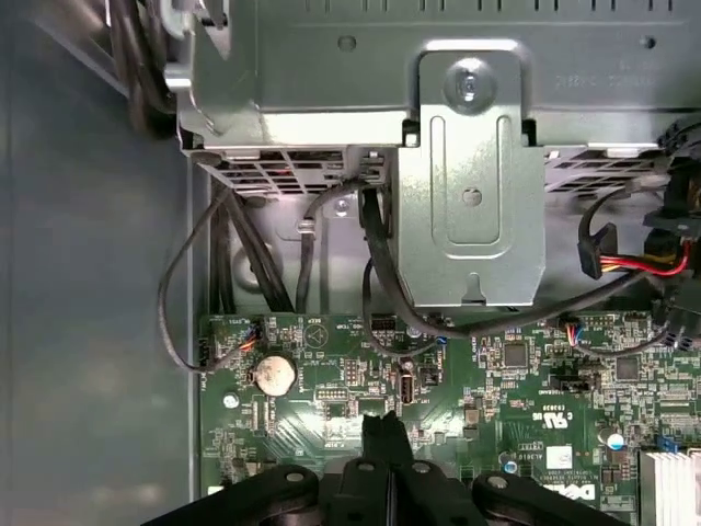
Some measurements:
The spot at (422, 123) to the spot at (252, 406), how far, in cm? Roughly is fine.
That's roughly 16 cm.

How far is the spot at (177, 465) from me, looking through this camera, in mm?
It's roughly 201 mm from the lens.

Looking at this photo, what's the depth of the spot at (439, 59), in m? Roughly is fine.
About 0.14 m from the camera.

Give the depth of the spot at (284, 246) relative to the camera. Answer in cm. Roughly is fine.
Estimated at 24 cm.

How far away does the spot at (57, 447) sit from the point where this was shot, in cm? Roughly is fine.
It's 11 cm away.

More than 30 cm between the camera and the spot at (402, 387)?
No.

